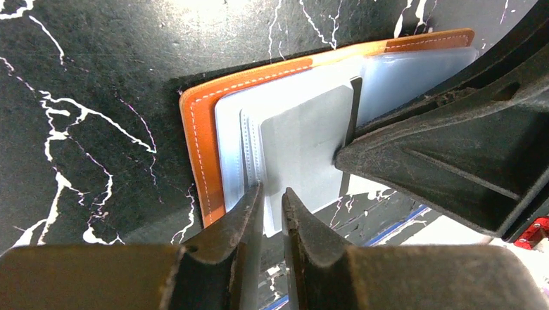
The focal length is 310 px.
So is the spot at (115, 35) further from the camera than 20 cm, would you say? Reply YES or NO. NO.
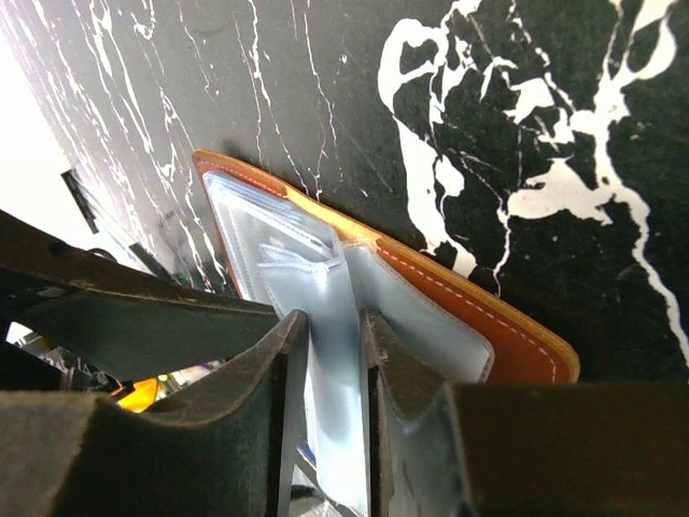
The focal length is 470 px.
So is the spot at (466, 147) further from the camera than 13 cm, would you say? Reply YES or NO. NO.
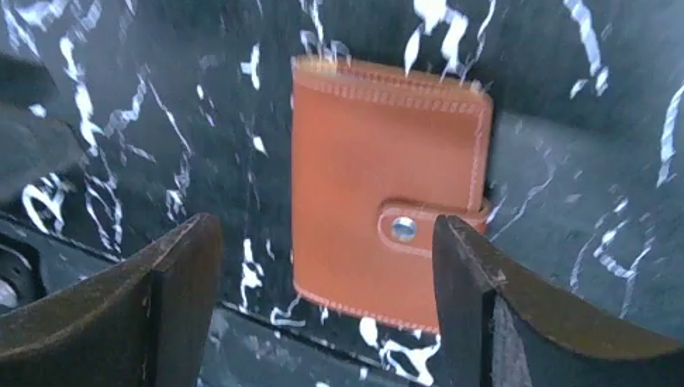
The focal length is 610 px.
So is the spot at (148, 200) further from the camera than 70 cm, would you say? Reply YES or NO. NO.
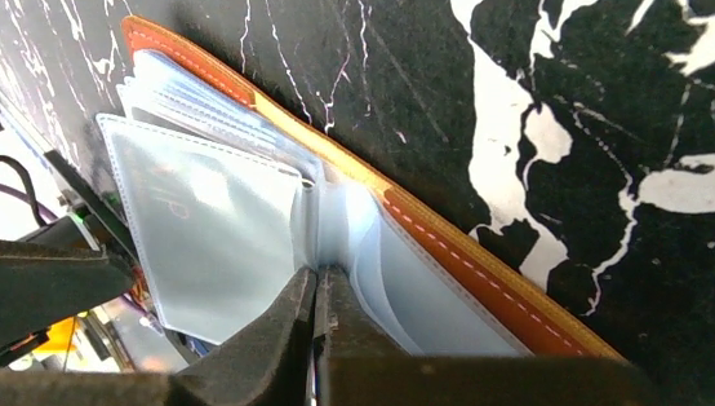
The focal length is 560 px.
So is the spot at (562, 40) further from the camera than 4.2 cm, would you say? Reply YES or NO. YES.
